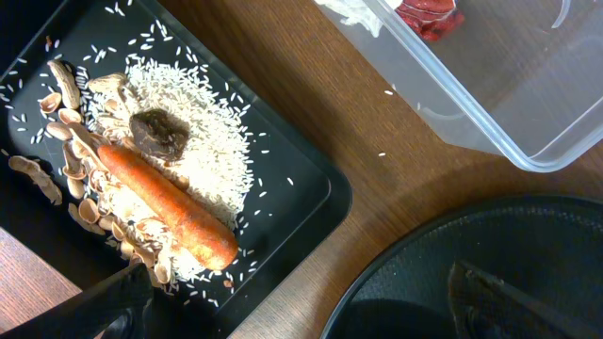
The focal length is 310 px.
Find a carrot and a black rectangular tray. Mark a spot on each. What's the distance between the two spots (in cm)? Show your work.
Carrot: at (203, 235), depth ≈ 22.2 cm
Black rectangular tray: at (304, 207), depth ≈ 25.3 cm
Gap in the image plane ≈ 7.5 cm
Depth gap = 25.3 − 22.2 = 3.1 cm
Distance = √(gap in the image plane² + depth gap²) = √(7.5² + 3.1²) = 8.1 cm
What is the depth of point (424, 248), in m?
0.259
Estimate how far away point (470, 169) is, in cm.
25.6
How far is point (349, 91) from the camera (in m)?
0.244
